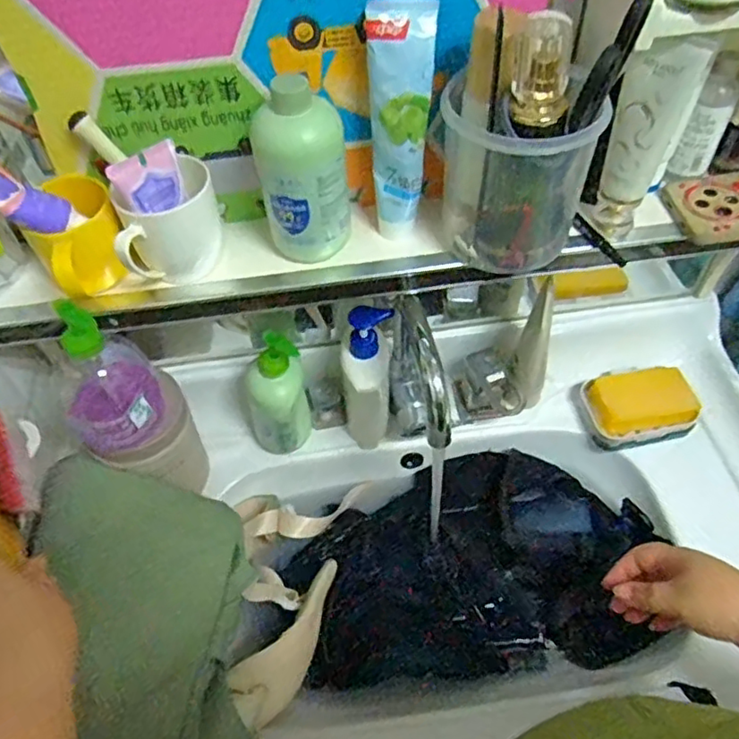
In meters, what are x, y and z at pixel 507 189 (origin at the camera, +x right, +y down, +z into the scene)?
(0.107, -0.140, 0.479)

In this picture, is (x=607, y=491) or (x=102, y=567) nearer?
(x=102, y=567)

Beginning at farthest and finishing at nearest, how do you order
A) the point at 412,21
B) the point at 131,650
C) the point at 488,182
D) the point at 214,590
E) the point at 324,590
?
1. the point at 324,590
2. the point at 214,590
3. the point at 131,650
4. the point at 488,182
5. the point at 412,21

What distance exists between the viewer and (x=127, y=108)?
480 millimetres

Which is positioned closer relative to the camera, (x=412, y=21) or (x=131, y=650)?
(x=412, y=21)

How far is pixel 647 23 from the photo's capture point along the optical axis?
40.9cm

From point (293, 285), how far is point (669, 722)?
429mm

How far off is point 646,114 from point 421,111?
172mm

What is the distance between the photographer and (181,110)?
0.488 m

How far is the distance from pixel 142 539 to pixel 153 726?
6.56 inches

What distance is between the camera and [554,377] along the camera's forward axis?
0.795m

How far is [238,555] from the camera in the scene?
62.3 cm

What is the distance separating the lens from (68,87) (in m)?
0.463

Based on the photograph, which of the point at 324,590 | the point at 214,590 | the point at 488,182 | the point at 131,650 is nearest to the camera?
the point at 488,182

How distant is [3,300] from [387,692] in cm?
53.5

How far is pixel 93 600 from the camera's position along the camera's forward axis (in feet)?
1.794

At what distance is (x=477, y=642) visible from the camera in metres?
0.677

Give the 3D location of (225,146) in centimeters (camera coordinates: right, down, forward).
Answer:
(-12.2, -18.9, 52.3)

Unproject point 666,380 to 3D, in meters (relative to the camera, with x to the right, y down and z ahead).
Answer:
(0.360, 0.014, 0.749)

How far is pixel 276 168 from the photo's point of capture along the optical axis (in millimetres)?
474

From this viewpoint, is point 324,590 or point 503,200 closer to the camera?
point 503,200

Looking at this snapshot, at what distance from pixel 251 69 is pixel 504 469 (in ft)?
1.722

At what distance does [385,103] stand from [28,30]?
254 mm
